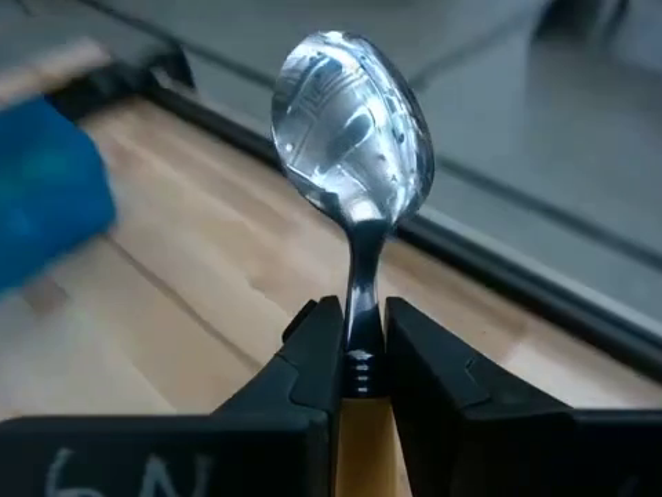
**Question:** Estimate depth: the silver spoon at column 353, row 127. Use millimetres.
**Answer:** Around 111 mm

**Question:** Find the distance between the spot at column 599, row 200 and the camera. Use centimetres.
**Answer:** Around 158.3 cm

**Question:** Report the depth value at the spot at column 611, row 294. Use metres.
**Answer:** Around 1.315 m

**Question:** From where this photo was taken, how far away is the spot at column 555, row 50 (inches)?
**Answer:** Around 92.6 in

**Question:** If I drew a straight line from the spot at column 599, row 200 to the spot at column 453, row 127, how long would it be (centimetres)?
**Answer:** Around 64.2 cm

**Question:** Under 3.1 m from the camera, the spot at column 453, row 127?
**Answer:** Yes

